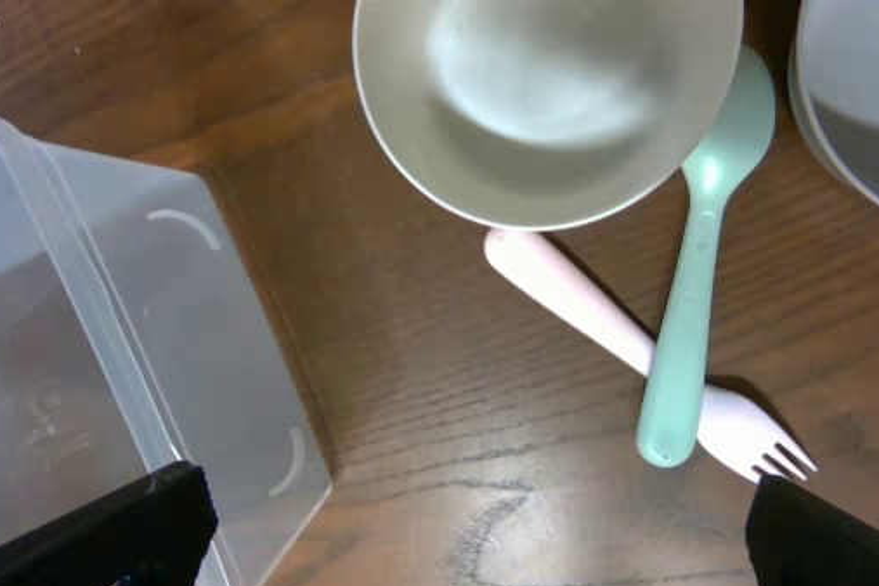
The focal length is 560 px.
Starting from the current fingertip position, how should the arm move in the gripper frame to reach the spoon near (729,153)? 0.092 meters right, 0.039 meters up and 0.136 meters forward
Give the distance from the end effector fingertips to the fork near (744,439). 0.162 meters
What's the gripper-frame vertical offset between the gripper's line and the white bowl near (543,101)? 0.054 meters up
